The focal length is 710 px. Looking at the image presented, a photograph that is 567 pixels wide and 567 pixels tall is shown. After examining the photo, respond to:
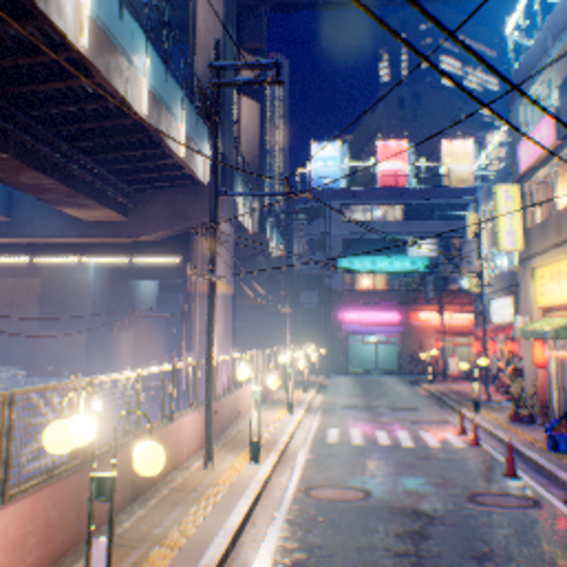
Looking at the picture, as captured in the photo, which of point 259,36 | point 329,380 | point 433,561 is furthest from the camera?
point 329,380

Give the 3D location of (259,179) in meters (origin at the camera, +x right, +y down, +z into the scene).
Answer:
(-1.70, -6.93, 45.01)

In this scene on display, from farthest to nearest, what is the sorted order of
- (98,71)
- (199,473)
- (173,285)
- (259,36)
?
(173,285) → (259,36) → (98,71) → (199,473)

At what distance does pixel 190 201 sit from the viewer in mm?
30331

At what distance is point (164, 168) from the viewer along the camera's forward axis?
91.9ft

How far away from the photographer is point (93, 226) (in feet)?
100

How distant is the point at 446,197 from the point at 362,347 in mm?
15270

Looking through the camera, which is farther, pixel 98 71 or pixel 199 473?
pixel 98 71

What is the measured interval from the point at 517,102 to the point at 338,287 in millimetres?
36846

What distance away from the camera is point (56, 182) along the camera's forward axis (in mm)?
22997

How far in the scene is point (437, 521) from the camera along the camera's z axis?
12.9 meters

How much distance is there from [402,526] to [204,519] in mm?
3363

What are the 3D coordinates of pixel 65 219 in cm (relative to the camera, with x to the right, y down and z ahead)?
(-982, -300, 3076)

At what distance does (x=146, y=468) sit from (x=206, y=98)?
11.8 m

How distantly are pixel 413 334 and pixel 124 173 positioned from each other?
38.8 metres

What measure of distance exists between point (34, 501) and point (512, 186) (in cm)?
2236

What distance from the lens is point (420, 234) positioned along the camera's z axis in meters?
62.0

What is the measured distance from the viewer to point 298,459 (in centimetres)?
1866

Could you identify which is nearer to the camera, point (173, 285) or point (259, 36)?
point (259, 36)

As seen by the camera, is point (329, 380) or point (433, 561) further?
point (329, 380)

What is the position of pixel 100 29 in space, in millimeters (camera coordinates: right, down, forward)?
(-4632, -6426, 16803)

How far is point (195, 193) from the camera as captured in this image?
99.5 ft

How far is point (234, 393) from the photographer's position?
78.0 ft
